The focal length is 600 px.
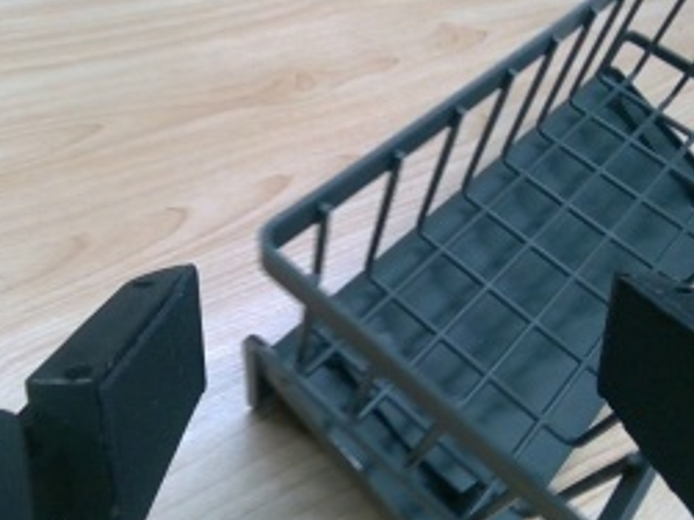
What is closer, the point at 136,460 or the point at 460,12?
the point at 136,460

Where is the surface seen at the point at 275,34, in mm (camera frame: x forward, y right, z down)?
(339, -40, -126)

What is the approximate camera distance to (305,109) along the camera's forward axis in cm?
30.8

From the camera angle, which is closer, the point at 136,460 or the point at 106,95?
the point at 136,460

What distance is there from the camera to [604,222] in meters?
0.266

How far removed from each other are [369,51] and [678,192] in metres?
0.178

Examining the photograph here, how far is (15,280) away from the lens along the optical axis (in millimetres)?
230

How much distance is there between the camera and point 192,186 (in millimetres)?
269

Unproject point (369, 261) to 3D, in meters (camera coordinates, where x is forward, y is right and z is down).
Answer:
(0.225, 0.008, 0.001)

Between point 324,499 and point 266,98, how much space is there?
198 millimetres

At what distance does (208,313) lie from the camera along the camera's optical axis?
9.20 inches

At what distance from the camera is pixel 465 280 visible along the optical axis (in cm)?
23.6

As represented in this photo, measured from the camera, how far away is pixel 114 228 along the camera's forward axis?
9.85 inches

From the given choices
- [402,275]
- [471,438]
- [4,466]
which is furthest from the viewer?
[402,275]

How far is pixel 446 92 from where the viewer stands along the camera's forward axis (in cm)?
33.1

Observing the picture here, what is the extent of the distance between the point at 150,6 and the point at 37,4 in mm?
60

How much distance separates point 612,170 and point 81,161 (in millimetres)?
246

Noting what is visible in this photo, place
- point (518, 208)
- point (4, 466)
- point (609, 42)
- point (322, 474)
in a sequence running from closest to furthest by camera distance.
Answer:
point (4, 466) < point (322, 474) < point (518, 208) < point (609, 42)

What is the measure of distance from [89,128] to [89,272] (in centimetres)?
8.1

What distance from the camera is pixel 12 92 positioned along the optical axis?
0.287 meters

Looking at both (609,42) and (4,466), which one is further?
(609,42)

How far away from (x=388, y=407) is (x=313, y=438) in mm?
36

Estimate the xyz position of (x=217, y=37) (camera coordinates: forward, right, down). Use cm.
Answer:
(33.1, -7.1, -12.2)
